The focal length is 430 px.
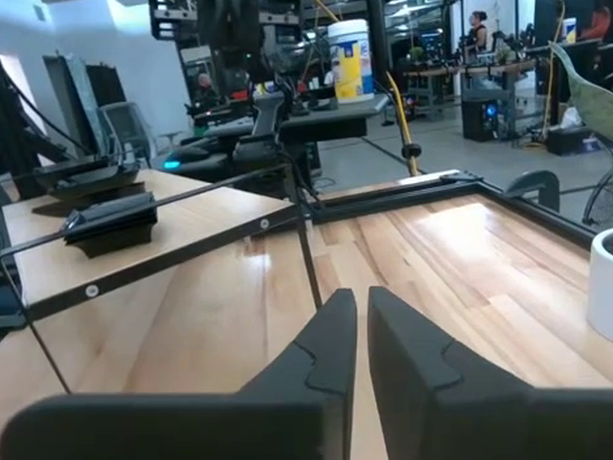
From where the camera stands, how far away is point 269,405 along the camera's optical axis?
34 millimetres

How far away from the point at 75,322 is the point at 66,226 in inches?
11.79

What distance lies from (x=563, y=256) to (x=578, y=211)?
264.3cm

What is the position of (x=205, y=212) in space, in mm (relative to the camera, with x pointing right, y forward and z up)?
(-88, 375, 15)

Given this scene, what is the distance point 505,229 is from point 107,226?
0.511m

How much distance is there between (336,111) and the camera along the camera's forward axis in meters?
1.072

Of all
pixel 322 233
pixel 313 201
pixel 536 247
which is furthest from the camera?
pixel 313 201

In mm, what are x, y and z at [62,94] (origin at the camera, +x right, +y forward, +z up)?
(-2788, 4923, 1547)

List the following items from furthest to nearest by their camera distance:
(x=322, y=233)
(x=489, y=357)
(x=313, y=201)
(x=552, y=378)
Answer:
(x=313, y=201)
(x=322, y=233)
(x=489, y=357)
(x=552, y=378)

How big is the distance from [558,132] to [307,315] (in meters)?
4.355

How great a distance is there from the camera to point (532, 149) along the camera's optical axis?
4.214 metres

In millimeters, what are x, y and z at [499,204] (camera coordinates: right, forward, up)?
(317, 680, 42)

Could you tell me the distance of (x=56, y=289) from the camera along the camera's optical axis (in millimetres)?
265

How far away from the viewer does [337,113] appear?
1048 mm

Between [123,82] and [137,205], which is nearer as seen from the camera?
[137,205]

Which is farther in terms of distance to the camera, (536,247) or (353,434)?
(536,247)

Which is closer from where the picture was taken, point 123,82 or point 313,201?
point 313,201

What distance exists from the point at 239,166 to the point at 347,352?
649 mm

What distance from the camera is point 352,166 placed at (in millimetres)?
4213

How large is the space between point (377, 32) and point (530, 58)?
149.16 inches

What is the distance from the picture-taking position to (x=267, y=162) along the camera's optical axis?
68.7cm

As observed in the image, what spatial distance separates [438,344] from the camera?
72mm

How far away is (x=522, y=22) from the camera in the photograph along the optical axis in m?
4.117
